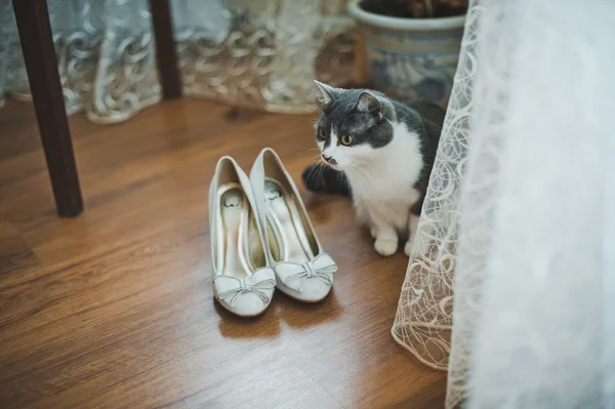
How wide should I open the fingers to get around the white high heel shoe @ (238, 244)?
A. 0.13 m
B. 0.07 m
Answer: B
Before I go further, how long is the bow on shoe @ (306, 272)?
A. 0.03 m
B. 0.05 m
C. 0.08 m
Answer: C
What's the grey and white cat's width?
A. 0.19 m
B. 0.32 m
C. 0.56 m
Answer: A
